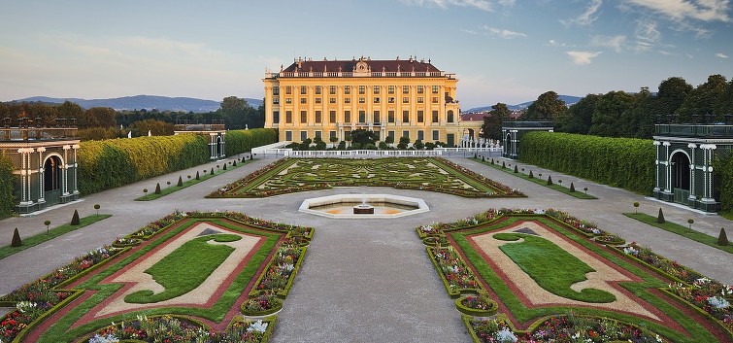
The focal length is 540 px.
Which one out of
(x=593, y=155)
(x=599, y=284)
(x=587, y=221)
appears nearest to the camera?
(x=599, y=284)

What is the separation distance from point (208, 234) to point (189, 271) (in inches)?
205

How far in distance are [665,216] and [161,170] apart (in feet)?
120

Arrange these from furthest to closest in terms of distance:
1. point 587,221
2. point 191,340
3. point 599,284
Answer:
point 587,221 → point 599,284 → point 191,340

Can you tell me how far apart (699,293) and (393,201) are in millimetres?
17897

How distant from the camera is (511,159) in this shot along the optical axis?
5944 centimetres

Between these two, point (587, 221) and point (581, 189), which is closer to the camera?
point (587, 221)

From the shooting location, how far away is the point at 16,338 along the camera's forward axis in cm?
1069

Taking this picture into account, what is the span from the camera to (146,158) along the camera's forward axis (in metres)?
41.1

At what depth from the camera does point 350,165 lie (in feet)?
164

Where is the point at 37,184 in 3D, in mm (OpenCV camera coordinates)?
(-16265, 624, 26531)

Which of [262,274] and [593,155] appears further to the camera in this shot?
[593,155]

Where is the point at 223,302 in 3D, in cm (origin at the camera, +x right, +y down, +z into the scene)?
(-347, 319, 1305)

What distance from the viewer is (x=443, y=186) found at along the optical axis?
34656mm

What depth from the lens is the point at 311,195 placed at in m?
31.2

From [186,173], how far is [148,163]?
4.70 metres

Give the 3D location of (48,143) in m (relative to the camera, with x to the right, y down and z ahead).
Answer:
(-16.48, -1.46, 27.78)

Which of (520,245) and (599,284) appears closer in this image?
(599,284)

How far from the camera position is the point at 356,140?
72.6m

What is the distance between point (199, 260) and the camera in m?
17.0

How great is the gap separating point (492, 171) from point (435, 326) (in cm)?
3583

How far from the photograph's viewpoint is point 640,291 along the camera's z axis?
13797 mm

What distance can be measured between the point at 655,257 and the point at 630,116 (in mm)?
47839
